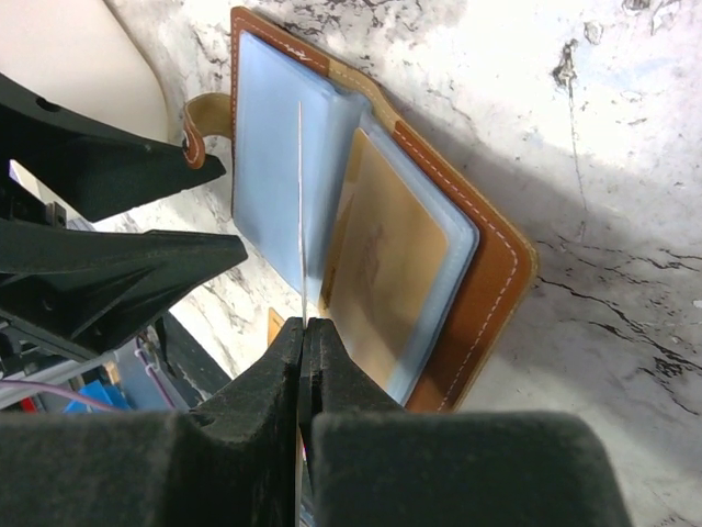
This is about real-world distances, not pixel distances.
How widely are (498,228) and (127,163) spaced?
173 mm

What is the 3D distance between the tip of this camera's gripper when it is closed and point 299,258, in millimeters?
47

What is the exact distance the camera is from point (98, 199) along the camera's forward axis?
0.227 meters

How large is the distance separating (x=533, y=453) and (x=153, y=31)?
294mm

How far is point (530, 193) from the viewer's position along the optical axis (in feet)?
0.402

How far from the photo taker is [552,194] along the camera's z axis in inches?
4.65

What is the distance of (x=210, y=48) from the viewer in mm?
219

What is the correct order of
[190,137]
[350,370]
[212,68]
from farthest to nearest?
[212,68], [190,137], [350,370]

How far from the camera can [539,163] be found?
0.118 meters

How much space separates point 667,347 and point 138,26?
29.8 centimetres

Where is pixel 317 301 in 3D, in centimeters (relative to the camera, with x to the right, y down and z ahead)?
(-1.4, 1.5, 19.3)

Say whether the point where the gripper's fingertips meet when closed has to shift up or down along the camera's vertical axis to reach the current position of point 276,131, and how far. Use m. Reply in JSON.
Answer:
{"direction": "up", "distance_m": 0.069}

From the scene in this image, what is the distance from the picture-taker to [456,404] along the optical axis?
5.54 inches

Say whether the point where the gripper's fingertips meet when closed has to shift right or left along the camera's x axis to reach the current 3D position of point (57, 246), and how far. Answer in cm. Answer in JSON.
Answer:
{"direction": "left", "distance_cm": 9.0}

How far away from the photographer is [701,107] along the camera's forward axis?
0.296 feet

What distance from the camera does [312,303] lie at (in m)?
0.195

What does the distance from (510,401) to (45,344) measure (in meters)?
0.178

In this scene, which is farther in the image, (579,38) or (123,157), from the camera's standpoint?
(123,157)

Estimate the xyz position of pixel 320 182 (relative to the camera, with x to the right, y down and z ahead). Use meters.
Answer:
(-0.011, -0.028, 0.164)

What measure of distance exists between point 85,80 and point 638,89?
0.843ft

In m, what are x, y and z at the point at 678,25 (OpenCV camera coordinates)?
(0.060, -0.043, 0.089)

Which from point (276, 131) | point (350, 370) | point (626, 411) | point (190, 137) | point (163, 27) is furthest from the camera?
point (163, 27)

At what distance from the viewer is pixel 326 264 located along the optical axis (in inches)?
7.20

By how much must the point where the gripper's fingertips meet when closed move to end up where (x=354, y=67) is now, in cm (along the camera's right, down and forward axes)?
(1.4, -8.2, 0.3)

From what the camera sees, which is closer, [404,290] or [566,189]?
[566,189]

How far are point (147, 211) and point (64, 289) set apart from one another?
21.5cm
